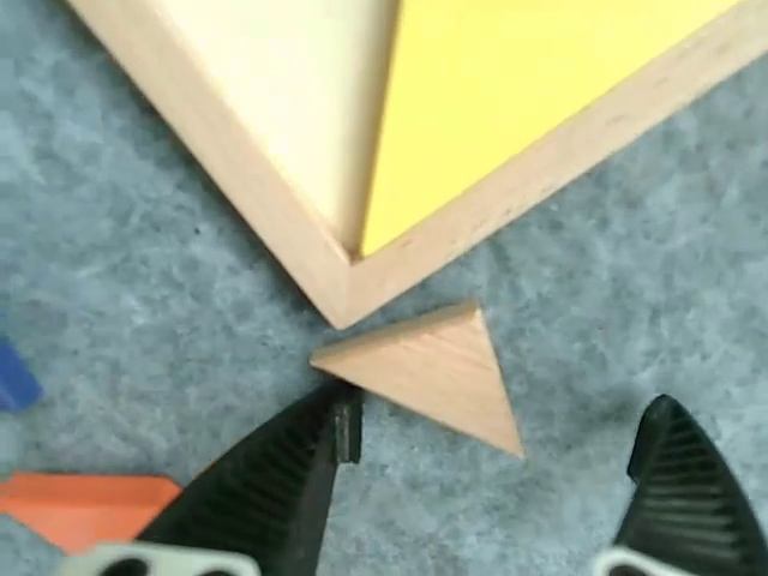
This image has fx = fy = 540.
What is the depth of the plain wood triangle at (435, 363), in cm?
10.6
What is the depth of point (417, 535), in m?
0.129
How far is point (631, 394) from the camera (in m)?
0.118
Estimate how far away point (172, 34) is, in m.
0.084
